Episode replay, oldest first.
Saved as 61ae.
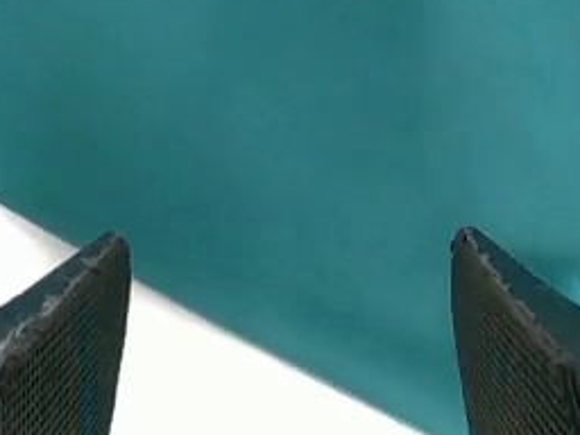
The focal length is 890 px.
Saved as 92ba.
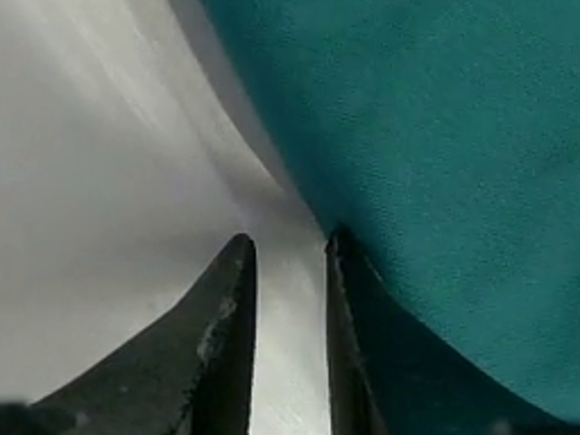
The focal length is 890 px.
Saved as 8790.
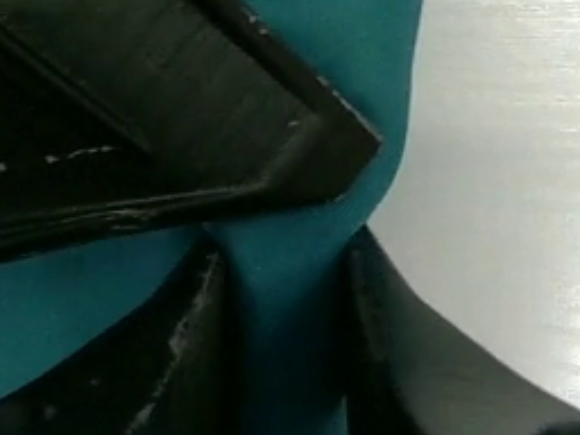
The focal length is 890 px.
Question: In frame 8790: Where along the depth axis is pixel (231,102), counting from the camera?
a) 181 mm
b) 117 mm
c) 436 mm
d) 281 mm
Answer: b

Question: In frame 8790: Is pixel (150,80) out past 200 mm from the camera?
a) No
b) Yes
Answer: a

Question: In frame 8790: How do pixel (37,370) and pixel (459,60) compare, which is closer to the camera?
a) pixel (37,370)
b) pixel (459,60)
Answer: b

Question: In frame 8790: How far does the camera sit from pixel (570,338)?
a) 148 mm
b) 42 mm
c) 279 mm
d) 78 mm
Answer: a

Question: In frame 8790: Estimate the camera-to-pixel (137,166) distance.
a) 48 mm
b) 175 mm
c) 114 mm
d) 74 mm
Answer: c

